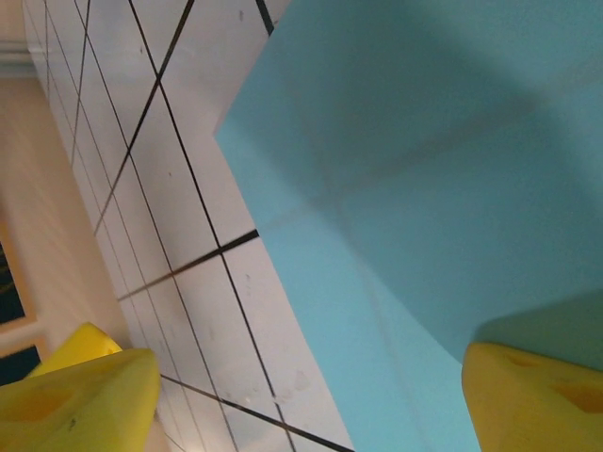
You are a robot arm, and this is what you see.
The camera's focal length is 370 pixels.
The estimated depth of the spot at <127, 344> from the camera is 0.586 metres.
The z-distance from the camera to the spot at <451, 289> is 0.095 metres.
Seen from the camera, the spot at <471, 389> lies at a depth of 0.090 metres.
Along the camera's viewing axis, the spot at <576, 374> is 0.072 metres out.
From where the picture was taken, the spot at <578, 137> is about 0.066 metres away.
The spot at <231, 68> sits 0.145 metres from the camera.
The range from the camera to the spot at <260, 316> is 0.184 metres.
